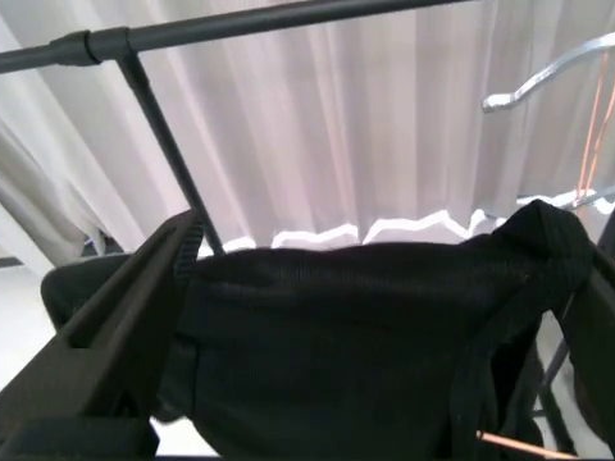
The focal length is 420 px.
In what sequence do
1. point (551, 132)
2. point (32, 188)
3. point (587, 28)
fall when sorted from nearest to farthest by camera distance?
point (587, 28) → point (551, 132) → point (32, 188)

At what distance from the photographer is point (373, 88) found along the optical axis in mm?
1278

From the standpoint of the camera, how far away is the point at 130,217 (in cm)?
161.8

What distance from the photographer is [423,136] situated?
1393 millimetres

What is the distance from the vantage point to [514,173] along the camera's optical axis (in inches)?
57.37

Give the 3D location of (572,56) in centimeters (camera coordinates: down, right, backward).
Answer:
(-50.1, 76.2, -115.1)

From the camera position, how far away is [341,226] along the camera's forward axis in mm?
1716

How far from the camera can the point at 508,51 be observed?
1169 mm

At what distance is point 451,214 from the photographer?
1.640 metres

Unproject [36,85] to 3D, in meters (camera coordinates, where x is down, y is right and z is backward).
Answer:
(-0.411, -0.763, -1.203)

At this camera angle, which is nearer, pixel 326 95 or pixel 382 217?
pixel 326 95

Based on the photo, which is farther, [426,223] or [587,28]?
[426,223]

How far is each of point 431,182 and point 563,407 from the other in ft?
2.766

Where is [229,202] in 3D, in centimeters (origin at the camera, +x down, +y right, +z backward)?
(-10.4, -29.0, -159.7)

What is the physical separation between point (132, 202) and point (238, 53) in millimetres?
716

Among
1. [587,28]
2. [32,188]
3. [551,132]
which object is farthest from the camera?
[32,188]

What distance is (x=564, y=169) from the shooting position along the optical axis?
4.990ft

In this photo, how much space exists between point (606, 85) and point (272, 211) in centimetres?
122.6

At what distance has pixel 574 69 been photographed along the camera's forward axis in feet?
3.993

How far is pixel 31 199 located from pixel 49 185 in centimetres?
9.5

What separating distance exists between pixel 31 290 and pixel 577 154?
221.1cm

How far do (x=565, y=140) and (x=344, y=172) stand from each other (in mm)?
789
